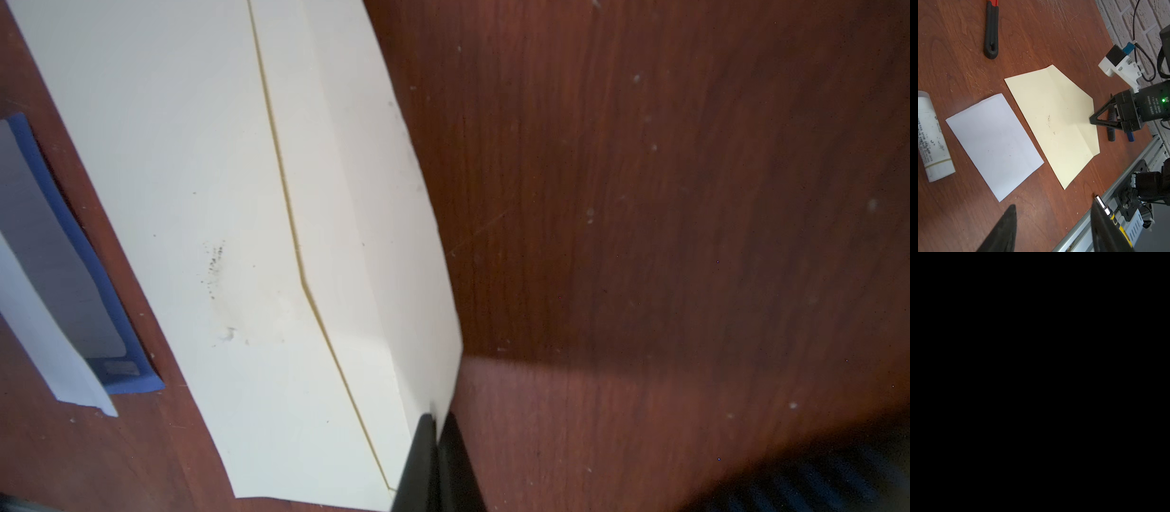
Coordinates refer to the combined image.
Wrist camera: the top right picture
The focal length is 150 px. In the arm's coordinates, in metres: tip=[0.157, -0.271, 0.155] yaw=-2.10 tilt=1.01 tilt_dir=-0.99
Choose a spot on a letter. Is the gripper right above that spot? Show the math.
Letter: pixel (994, 143)
Where the gripper would land: (991, 202)
Error right in the picture ≈ -0.009 m (measured in the arm's xy plane; from this camera angle, the point appears right of the landing spot)
Error up in the picture ≈ 0.075 m
Picture right, in the arm's axes = (cos(yaw), sin(yaw)) = (cos(-2.10), sin(-2.10)) = (-0.505, -0.863)
Picture up, in the arm's axes = (-sin(yaw), cos(yaw)) = (0.863, -0.505)
Move = error right × picture right + error up × picture up = -0.009 × (-0.505, -0.863) + 0.075 × (0.863, -0.505) = (0.069, -0.030) m
New position = tip + move = (0.157, -0.271) + (0.069, -0.030) = (0.226, -0.301) m
Distance to move = √(0.069² + (-0.030)²) = 0.075 m
Lined up (within 0.02 m)? 0.075 ≥ 0.02, so no
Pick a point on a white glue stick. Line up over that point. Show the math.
White glue stick: pixel (927, 136)
Where the gripper would land: (991, 202)
Error right in the picture ≈ -0.085 m
Error up in the picture ≈ 0.065 m
Picture right, in the arm's axes = (cos(yaw), sin(yaw)) = (cos(-2.10), sin(-2.10)) = (-0.505, -0.863)
Picture up, in the arm's axes = (-sin(yaw), cos(yaw)) = (0.863, -0.505)
Move = error right × picture right + error up × picture up = -0.085 × (-0.505, -0.863) + 0.065 × (0.863, -0.505) = (0.099, 0.041) m
New position = tip + move = (0.157, -0.271) + (0.099, 0.041) = (0.256, -0.230) m
Distance to move = √(0.099² + 0.041²) = 0.107 m
Lined up before moving (within 0.02 m)? 0.107 ≥ 0.02, so no
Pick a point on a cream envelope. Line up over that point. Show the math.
Cream envelope: pixel (1053, 125)
Where the gripper would land: (991, 202)
Error right in the picture ≈ 0.101 m
Error up in the picture ≈ 0.129 m
Picture right, in the arm's axes = (cos(yaw), sin(yaw)) = (cos(-2.10), sin(-2.10)) = (-0.505, -0.863)
Picture up, in the arm's axes = (-sin(yaw), cos(yaw)) = (0.863, -0.505)
Move = error right × picture right + error up × picture up = 0.101 × (-0.505, -0.863) + 0.129 × (0.863, -0.505) = (0.060, -0.152) m
New position = tip + move = (0.157, -0.271) + (0.060, -0.152) = (0.217, -0.423) m
Distance to move = √(0.060² + (-0.152)²) = 0.163 m
Lined up before moving (within 0.02 m)? 0.163 ≥ 0.02, so no
